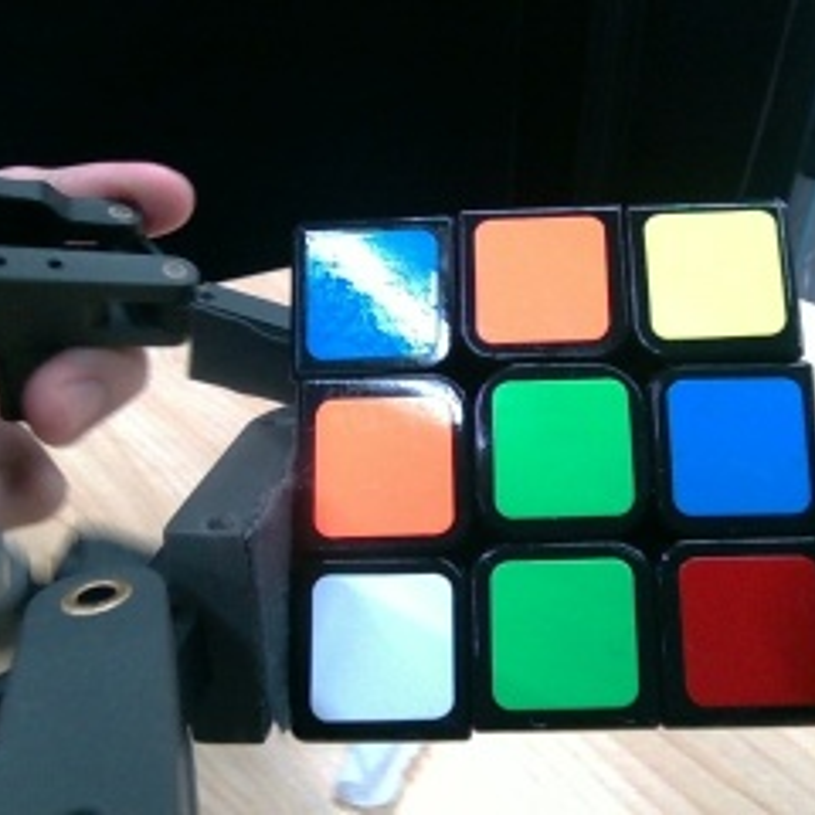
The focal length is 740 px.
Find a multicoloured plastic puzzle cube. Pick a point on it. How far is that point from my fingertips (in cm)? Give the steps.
Where the fingertips would meet: at (538, 450), depth ≈ 11.2 cm
Multicoloured plastic puzzle cube: at (565, 558), depth ≈ 8.4 cm
Ahead = object depth − fingertip depth = 8.4 − 11.2 = -2.8 cm
Right of the fingertips ≈ 0.1 cm
Down from the fingertips ≈ 1.1 cm
Distance = √(ahead² + right² + down²) = √((-2.8)² + 0.1² + 1.1²) = 3.0 cm
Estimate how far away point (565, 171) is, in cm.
149.2
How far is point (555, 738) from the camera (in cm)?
21.5
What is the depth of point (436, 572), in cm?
8.4
